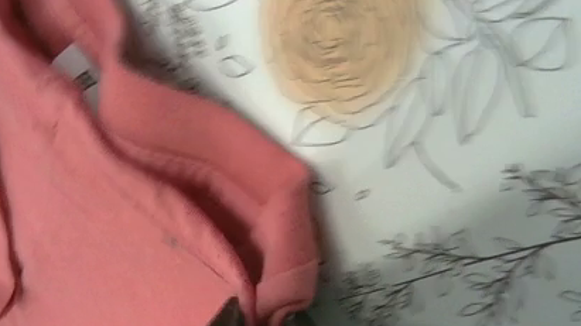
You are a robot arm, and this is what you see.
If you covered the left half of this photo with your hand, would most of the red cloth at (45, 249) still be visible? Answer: no
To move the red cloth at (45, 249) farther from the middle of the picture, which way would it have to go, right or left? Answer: left
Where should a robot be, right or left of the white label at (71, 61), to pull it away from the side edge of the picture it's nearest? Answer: right
